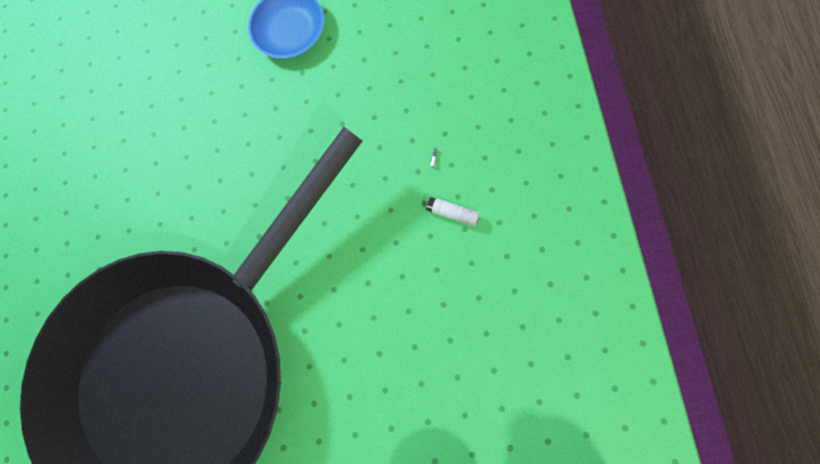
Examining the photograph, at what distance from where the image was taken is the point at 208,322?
56.6cm

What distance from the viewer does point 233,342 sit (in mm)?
558

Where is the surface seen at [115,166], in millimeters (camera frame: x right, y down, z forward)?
(-310, -69, 620)

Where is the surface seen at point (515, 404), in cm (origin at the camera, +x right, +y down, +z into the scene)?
(9.4, 15.3, 52.2)

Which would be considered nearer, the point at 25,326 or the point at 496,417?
the point at 496,417

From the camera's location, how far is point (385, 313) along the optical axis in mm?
554

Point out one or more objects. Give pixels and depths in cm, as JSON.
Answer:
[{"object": "battery", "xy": [453, 211], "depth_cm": 55.5}]

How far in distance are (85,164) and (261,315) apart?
10.86 inches

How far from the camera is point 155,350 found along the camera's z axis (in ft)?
1.852

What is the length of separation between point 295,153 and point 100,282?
0.727ft

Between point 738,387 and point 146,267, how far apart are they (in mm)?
955

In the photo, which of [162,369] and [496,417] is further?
[162,369]

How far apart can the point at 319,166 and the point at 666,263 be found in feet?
2.927

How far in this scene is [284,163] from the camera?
1.969 ft

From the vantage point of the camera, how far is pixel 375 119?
23.66 inches

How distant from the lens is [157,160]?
0.616 m

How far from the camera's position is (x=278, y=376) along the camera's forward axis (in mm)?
505
